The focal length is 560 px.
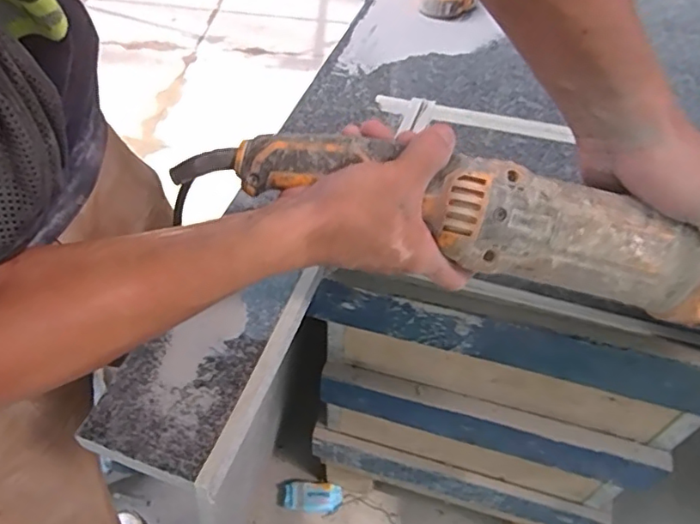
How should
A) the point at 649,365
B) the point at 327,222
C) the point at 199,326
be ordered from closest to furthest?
the point at 327,222, the point at 199,326, the point at 649,365

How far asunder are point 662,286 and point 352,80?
397 millimetres

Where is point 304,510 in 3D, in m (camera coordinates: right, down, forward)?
(-0.085, 0.463, 1.006)

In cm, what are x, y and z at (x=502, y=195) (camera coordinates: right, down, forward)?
(8.7, -3.8, 33.8)

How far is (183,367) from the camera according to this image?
0.379 metres

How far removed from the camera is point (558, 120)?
57.7 centimetres

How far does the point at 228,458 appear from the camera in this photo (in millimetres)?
343

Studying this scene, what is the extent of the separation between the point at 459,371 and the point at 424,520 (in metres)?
0.492

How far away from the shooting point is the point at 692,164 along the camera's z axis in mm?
330

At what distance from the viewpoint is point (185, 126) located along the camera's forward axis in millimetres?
1839

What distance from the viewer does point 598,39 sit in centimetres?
31.8

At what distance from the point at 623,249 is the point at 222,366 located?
10.32 inches

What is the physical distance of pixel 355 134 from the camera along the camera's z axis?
35.8cm

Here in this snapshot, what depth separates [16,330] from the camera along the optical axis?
0.276 metres

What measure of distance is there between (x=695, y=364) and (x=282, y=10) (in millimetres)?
2147

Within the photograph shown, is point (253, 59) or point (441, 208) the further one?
point (253, 59)

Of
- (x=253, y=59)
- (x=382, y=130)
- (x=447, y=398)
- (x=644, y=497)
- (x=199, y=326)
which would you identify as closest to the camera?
(x=382, y=130)

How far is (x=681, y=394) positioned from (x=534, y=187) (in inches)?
13.53

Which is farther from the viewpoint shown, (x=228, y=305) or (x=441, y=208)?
(x=228, y=305)

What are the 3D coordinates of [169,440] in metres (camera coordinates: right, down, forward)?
(-0.116, 0.114, 0.343)

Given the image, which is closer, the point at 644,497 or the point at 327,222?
the point at 327,222

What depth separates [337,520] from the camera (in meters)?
1.015

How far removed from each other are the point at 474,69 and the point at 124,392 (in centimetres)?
49.5
